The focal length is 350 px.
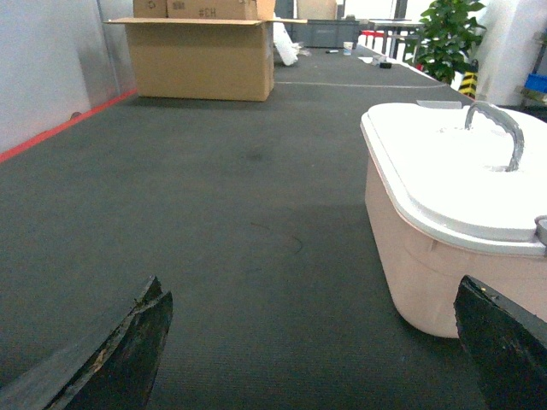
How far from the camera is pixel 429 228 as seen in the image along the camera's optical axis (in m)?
0.256

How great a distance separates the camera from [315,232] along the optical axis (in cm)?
50.3

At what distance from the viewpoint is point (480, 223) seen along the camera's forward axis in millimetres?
242

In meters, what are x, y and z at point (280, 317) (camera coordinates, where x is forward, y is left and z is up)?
(0.369, -0.002, -0.112)

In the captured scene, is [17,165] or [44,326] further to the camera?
[17,165]

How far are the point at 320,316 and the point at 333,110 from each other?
86.7 cm

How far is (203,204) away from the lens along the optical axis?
0.573 metres

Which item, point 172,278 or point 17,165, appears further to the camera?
point 17,165

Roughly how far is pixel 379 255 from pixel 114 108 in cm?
99.8

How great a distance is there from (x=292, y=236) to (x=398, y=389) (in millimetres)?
241

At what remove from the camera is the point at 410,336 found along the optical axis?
34.9cm

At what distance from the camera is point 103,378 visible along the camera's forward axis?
6.8 centimetres

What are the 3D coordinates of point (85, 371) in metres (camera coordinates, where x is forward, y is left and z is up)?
(0.065, 0.037, -0.030)

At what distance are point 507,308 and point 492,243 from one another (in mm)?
183

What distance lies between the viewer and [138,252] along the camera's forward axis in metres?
0.460

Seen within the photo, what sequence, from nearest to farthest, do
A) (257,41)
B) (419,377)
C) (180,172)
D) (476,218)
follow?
1. (476,218)
2. (419,377)
3. (180,172)
4. (257,41)

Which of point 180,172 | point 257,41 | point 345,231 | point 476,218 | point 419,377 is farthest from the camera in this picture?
point 257,41

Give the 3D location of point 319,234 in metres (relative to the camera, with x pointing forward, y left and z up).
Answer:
(0.498, -0.058, -0.031)

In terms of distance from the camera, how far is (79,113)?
40.78 inches

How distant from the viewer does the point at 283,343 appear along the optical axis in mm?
343

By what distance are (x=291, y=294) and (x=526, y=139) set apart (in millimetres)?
324

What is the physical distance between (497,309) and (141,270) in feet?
1.364

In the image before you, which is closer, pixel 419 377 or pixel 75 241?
pixel 419 377
